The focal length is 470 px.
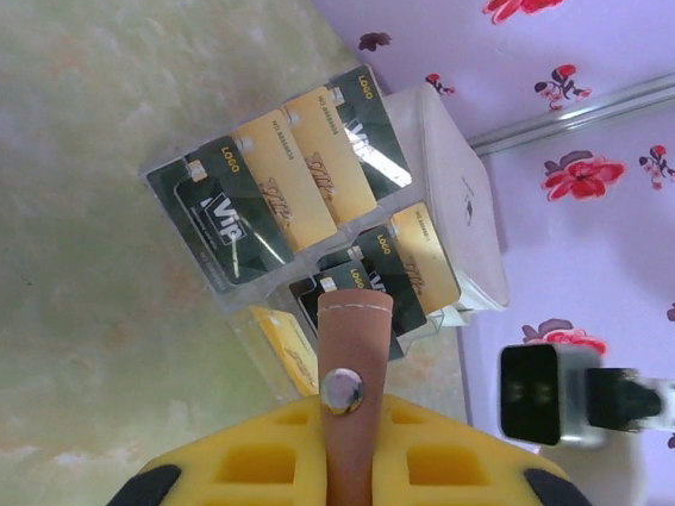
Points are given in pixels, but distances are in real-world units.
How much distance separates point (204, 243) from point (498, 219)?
2.047 ft

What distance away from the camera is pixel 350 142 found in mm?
296

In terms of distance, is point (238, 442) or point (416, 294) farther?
point (416, 294)

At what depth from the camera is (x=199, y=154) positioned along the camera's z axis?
10.44 inches

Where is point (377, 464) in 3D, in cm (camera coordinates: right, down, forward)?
(0.6, 3.1, 6.8)

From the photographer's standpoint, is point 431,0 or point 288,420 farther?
point 431,0

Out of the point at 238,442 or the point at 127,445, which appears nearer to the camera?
the point at 238,442

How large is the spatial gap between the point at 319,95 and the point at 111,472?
22.9 centimetres

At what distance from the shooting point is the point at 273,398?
0.326 metres

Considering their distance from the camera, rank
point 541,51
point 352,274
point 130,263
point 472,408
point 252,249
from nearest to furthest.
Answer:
1. point 130,263
2. point 252,249
3. point 352,274
4. point 541,51
5. point 472,408

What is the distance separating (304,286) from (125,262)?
11.1 centimetres

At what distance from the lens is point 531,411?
204mm

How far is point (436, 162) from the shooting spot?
465 millimetres

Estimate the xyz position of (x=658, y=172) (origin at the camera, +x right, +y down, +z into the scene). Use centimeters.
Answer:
(47.8, -12.1, 68.1)

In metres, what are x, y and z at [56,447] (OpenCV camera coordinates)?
(-0.120, 0.083, 0.201)

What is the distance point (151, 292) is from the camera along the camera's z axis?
0.258m

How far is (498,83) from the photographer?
69.1 cm

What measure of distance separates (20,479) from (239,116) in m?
0.264

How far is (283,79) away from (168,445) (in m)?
0.320

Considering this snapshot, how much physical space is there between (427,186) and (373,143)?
5.98 inches

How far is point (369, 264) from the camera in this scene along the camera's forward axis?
0.324 meters

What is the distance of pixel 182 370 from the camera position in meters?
0.265

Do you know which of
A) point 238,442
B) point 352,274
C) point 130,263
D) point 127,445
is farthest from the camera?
point 352,274
